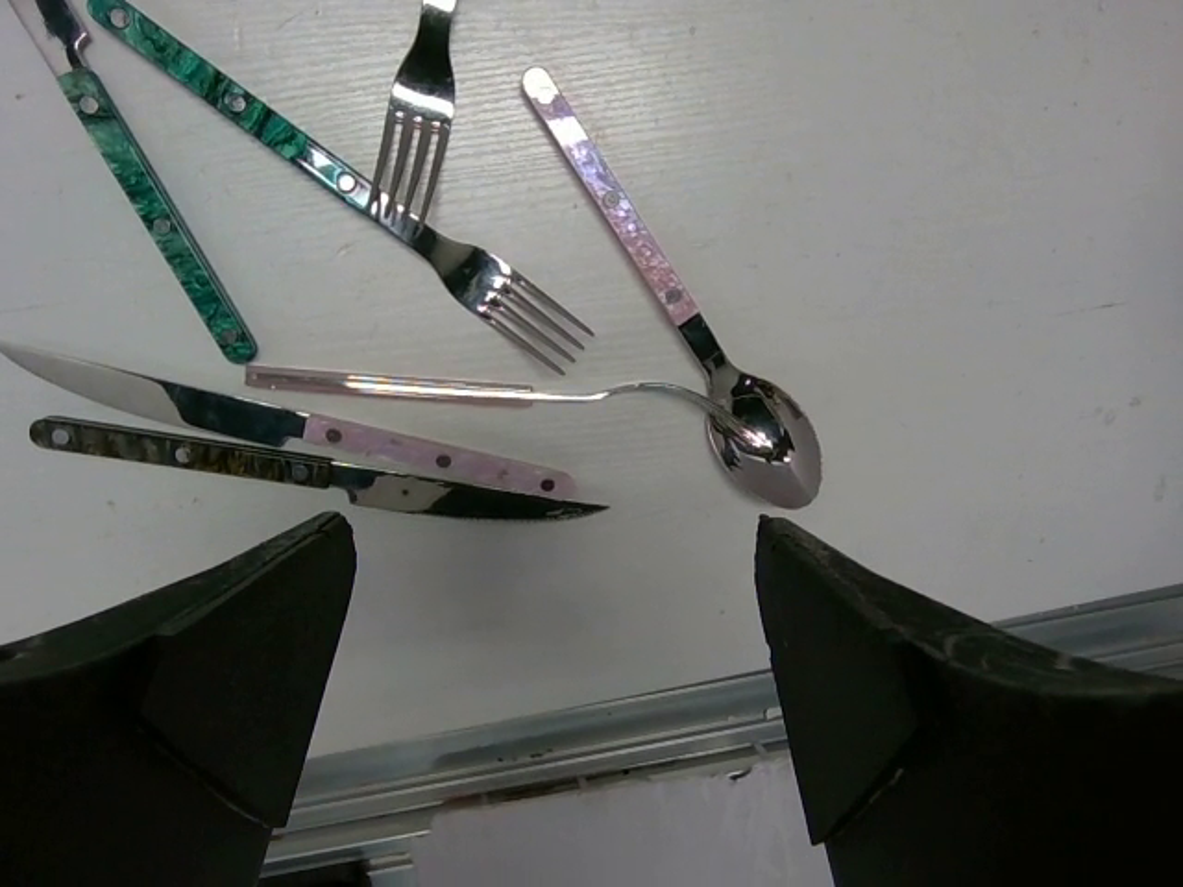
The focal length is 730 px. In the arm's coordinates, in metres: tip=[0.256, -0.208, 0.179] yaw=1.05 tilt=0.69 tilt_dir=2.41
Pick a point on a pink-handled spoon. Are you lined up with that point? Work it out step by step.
Pink-handled spoon: pixel (638, 250)
Where the gripper would land, going straight down: (501, 408)
Gap right in the picture ≈ 0.058 m
Gap up in the picture ≈ 0.066 m
Picture right, in the arm's axes = (cos(yaw), sin(yaw)) = (cos(1.05), sin(1.05)) = (0.498, 0.867)
Picture up, in the arm's axes = (-sin(yaw), cos(yaw)) = (-0.867, 0.498)
Move = gap right * picture right + gap up * picture up = 0.058 * (0.498, 0.867) + 0.066 * (-0.867, 0.498) = (-0.028, 0.083) m
Target = tip + move = (0.256, -0.208) + (-0.028, 0.083) = (0.228, -0.125) m
Distance to move = sqrt((-0.028)^2 + 0.083^2) = 0.088 m
Lined up (within 0.02 m)? 0.088 >= 0.02, so no
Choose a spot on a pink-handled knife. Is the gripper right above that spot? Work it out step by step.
Pink-handled knife: pixel (398, 448)
Where the gripper would land, going straight down: (501, 408)
Gap right in the picture ≈ -0.044 m
Gap up in the picture ≈ -0.015 m
Picture right, in the arm's axes = (cos(yaw), sin(yaw)) = (cos(1.05), sin(1.05)) = (0.498, 0.867)
Picture up, in the arm's axes = (-sin(yaw), cos(yaw)) = (-0.867, 0.498)
Move = gap right * picture right + gap up * picture up = -0.044 * (0.498, 0.867) + (-0.015) * (-0.867, 0.498) = (-0.009, -0.046) m
Target = tip + move = (0.256, -0.208) + (-0.009, -0.046) = (0.247, -0.254) m
Distance to move = sqrt((-0.009)^2 + (-0.046)^2) = 0.047 m
Lined up (within 0.02 m)? 0.047 >= 0.02, so no
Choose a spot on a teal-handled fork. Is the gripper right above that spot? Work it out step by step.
Teal-handled fork: pixel (296, 152)
Where the gripper would land, going straight down: (501, 408)
Gap right in the picture ≈ -0.076 m
Gap up in the picture ≈ 0.100 m
Picture right, in the arm's axes = (cos(yaw), sin(yaw)) = (cos(1.05), sin(1.05)) = (0.498, 0.867)
Picture up, in the arm's axes = (-sin(yaw), cos(yaw)) = (-0.867, 0.498)
Move = gap right * picture right + gap up * picture up = -0.076 * (0.498, 0.867) + 0.100 * (-0.867, 0.498) = (-0.125, -0.016) m
Target = tip + move = (0.256, -0.208) + (-0.125, -0.016) = (0.131, -0.224) m
Distance to move = sqrt((-0.125)^2 + (-0.016)^2) = 0.126 m
Lined up (within 0.02 m)? 0.126 >= 0.02, so no
